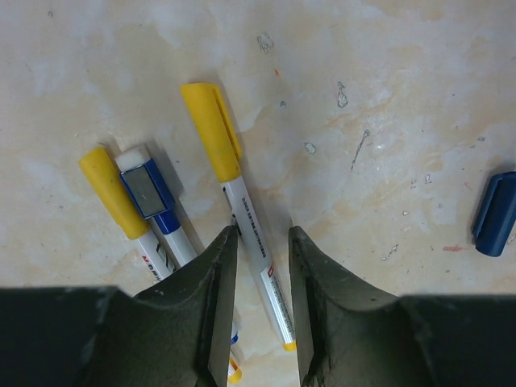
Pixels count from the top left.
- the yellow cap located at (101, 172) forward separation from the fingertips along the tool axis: 0.008 m
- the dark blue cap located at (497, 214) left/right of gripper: right
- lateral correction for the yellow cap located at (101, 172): left
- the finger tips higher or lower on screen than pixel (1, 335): higher
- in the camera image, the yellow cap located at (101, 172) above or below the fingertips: above
